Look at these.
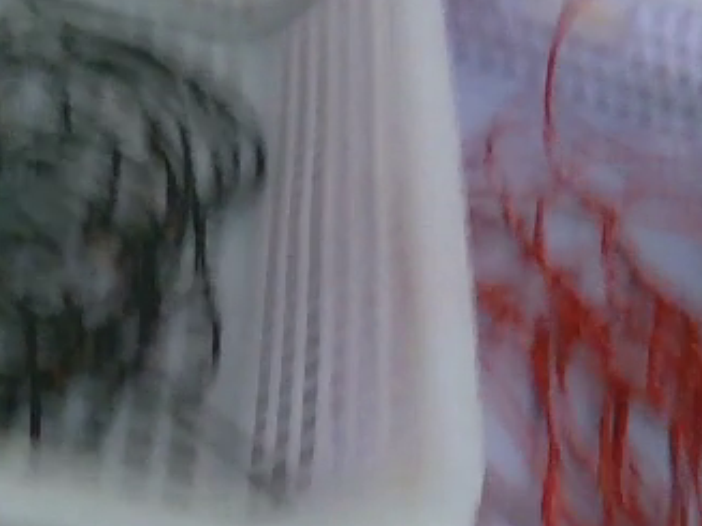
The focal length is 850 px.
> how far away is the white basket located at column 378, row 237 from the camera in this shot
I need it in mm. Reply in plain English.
The white basket located at column 378, row 237 appears at a camera distance of 275 mm.
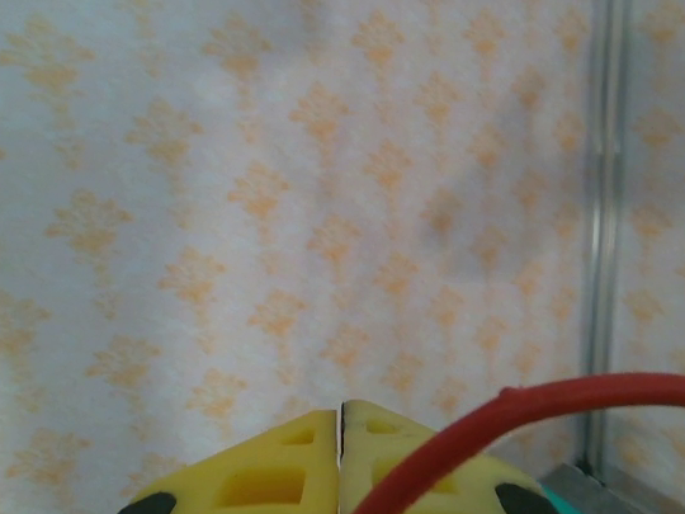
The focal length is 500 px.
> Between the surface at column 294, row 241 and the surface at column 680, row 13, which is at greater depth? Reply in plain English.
Comparing how far the surface at column 294, row 241 and the surface at column 680, row 13 are from the camera, the farther is the surface at column 680, row 13.
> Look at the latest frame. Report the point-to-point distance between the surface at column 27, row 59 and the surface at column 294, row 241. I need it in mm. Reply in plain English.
As the crow flies, the surface at column 27, row 59 to the surface at column 294, row 241 is 255 mm.
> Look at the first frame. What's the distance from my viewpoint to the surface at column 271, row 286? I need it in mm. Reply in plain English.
Relative to the camera, the surface at column 271, row 286 sits at a depth of 326 mm.
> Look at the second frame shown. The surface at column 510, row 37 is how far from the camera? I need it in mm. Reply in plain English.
From where the picture was taken, the surface at column 510, row 37 is about 559 mm away.
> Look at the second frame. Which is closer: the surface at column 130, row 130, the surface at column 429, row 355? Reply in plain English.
Out of the surface at column 130, row 130 and the surface at column 429, row 355, closest to the camera is the surface at column 130, row 130.
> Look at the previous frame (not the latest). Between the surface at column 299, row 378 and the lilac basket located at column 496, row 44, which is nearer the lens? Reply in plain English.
Between the lilac basket located at column 496, row 44 and the surface at column 299, row 378, the one more in the foreground is the surface at column 299, row 378.
